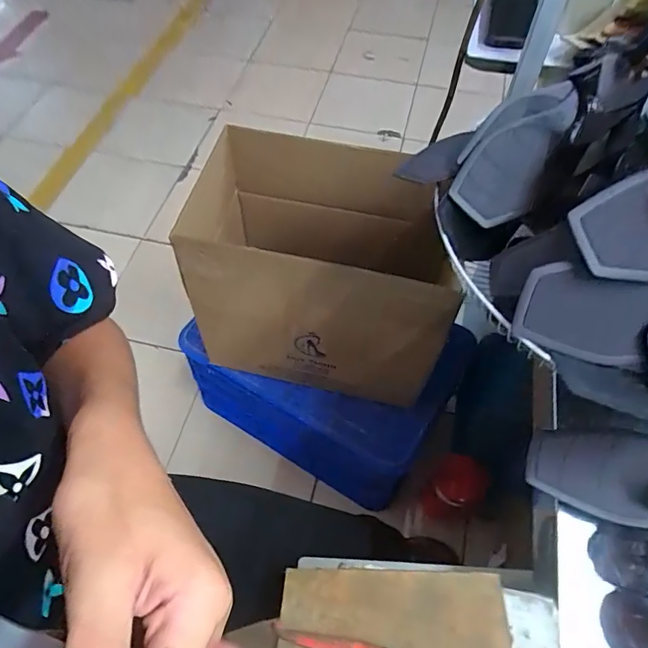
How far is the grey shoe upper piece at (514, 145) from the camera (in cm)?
43.7
